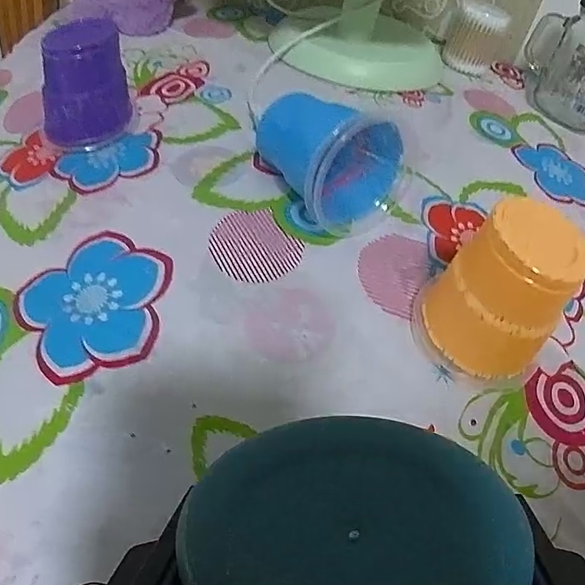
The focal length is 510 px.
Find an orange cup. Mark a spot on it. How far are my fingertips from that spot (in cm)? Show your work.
Where the fingertips would meet: at (350, 497), depth: about 13.1 cm
Orange cup: at (501, 302), depth: about 22.1 cm
Ahead = object depth - fingertip depth = 22.1 - 13.1 = 9.0 cm
Right of the fingertips: about 6.7 cm
Down from the fingertips: about -6.2 cm
Straight-line distance = sqrt(ahead^2 + right^2 + down^2) = sqrt(9.0^2 + 6.7^2 + (-6.2)^2) = 12.8 cm
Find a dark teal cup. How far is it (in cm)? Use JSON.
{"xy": [354, 570], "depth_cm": 7.9}
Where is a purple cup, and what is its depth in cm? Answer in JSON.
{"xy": [86, 82], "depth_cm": 25.8}
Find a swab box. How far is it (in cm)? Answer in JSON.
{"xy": [474, 35], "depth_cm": 43.8}
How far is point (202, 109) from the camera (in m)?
0.342
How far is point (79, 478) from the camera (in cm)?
19.3
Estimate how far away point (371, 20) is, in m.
0.402
